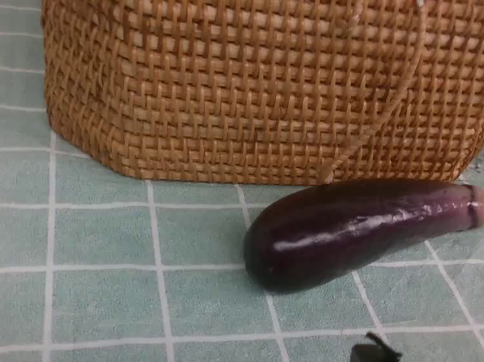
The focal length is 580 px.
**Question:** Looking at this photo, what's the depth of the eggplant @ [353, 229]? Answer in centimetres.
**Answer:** 25.9

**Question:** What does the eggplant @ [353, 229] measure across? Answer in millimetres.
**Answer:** 39

